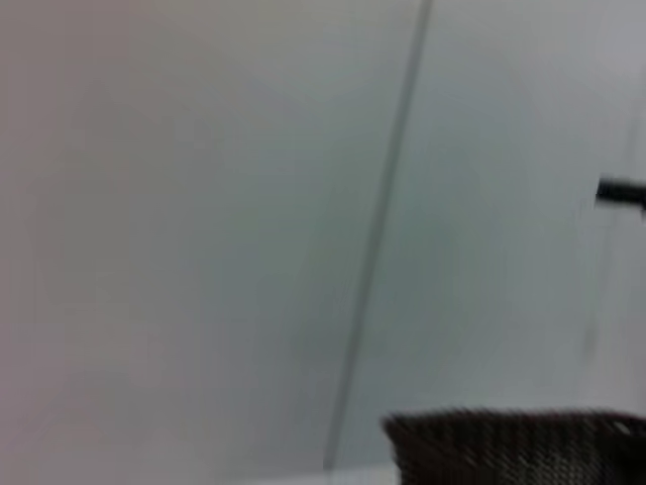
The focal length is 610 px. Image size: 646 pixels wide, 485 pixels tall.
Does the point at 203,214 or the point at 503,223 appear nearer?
the point at 203,214

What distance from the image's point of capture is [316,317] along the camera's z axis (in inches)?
20.47

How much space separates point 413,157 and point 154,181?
217 mm

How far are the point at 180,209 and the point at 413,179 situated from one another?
0.663ft

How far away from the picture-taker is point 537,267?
65.8cm

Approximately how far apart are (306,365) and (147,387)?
0.476 ft

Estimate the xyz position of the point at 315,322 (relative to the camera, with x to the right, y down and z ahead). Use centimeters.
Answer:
(-0.1, 6.6, 52.1)

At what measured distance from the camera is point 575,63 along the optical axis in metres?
0.595

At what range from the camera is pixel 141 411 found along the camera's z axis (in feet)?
1.439

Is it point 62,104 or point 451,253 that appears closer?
point 62,104

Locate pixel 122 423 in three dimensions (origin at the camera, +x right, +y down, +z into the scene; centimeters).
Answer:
(-13.5, 12.5, 43.2)

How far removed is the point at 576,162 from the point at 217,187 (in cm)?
39.6

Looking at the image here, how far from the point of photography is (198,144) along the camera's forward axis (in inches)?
16.22

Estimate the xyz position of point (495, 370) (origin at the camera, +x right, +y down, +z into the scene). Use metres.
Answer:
(0.194, 0.136, 0.673)

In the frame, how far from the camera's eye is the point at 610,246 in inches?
28.55

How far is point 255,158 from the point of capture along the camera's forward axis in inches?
17.28

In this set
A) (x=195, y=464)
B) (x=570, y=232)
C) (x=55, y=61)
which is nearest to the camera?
(x=55, y=61)

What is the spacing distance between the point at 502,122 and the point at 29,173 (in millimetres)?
394

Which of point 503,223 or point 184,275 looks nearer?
point 184,275

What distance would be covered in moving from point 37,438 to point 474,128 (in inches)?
16.28

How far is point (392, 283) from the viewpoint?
54.6 centimetres

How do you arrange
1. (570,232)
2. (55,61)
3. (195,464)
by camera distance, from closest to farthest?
(55,61) < (195,464) < (570,232)

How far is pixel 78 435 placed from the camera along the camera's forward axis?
0.414 metres
